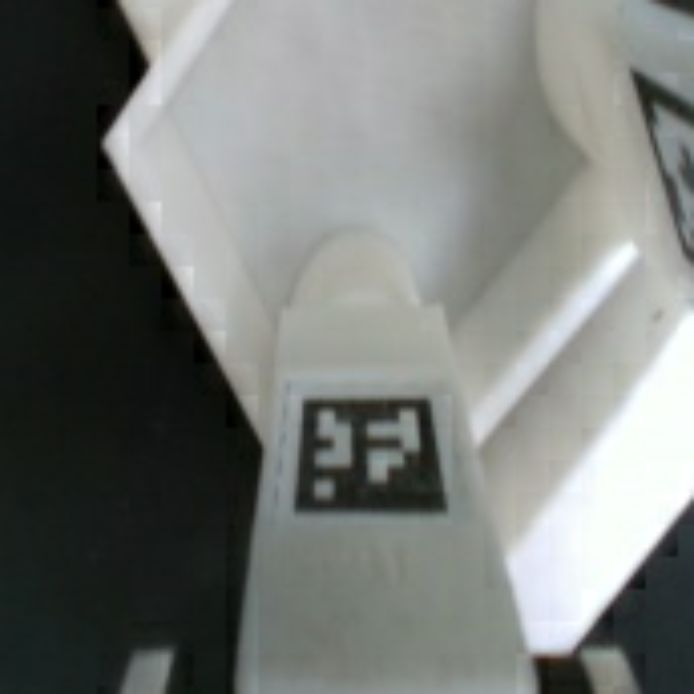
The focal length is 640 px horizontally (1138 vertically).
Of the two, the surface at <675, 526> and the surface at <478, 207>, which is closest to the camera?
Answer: The surface at <478, 207>
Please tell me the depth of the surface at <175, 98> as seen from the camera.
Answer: 13.8 centimeters
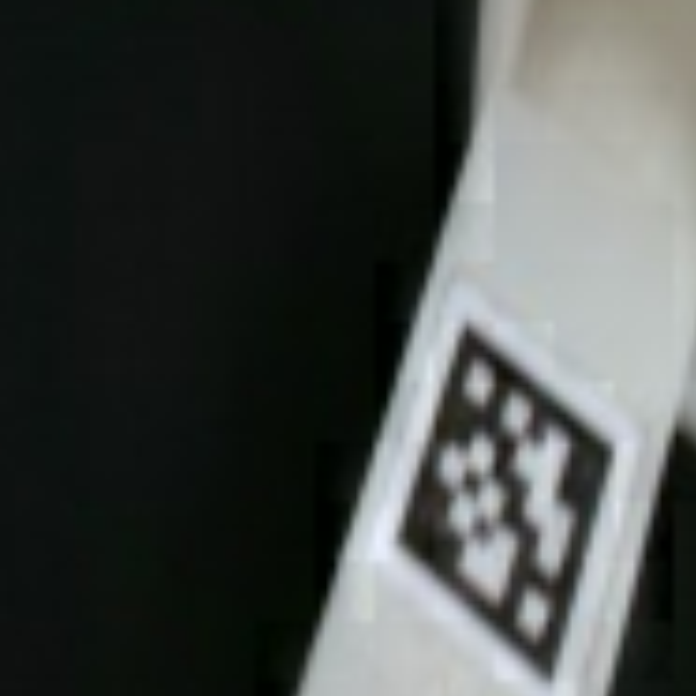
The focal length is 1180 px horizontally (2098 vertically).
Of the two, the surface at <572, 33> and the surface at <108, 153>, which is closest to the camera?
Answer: The surface at <572, 33>
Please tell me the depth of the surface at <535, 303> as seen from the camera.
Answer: 15.3 centimeters
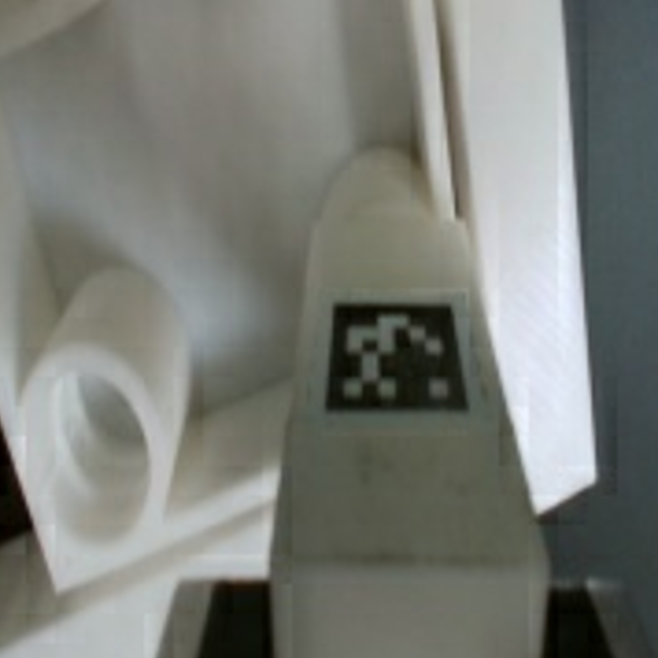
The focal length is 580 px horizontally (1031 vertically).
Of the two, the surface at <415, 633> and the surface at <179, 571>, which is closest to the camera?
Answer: The surface at <415, 633>
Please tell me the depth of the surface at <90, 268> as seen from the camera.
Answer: 15.8 centimeters
